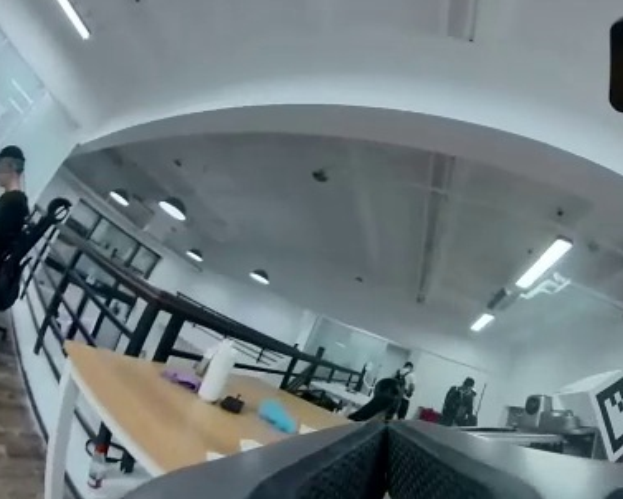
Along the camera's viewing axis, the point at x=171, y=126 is 2.2 meters out.
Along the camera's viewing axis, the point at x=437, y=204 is 3.0 meters out.
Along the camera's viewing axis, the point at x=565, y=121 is 0.8 meters out.
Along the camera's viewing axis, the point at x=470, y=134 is 1.0 meters out.
